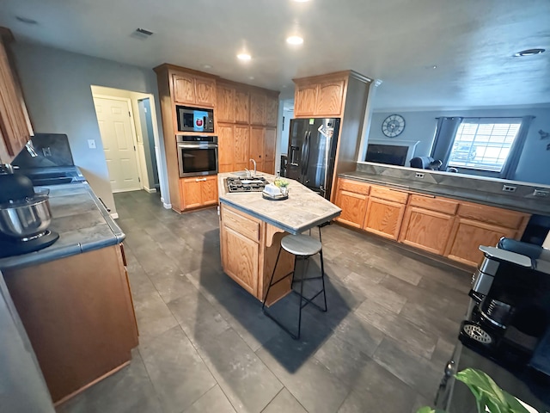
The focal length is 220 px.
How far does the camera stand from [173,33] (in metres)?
2.13

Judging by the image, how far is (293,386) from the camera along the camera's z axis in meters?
1.35

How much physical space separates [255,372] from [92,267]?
3.82 ft

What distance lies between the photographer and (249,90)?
441 cm

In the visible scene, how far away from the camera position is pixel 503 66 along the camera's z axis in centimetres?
260

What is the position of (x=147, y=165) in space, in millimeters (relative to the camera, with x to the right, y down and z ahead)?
(-2885, -923, 4957)

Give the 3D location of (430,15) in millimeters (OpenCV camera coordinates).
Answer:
(1132, -1396, 1601)

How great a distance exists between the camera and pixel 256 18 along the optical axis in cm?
179

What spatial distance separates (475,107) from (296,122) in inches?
214

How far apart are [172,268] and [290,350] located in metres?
1.55

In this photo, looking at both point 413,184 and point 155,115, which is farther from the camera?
point 155,115

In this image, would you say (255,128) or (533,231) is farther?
(255,128)

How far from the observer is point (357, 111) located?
139 inches

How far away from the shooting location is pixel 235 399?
4.17 ft

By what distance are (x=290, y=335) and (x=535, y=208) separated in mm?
2737

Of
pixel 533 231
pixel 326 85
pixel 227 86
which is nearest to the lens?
pixel 533 231

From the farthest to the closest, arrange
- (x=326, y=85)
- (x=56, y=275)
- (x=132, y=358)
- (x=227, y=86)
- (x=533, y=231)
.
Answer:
(x=227, y=86), (x=326, y=85), (x=533, y=231), (x=132, y=358), (x=56, y=275)

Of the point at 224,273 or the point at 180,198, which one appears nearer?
the point at 224,273

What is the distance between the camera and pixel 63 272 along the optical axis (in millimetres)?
1110

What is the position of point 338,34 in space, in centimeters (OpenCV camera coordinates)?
(58, -157, 200)

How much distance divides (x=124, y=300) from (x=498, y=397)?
166 centimetres

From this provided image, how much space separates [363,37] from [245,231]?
2085 mm

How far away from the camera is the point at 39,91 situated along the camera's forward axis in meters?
2.72
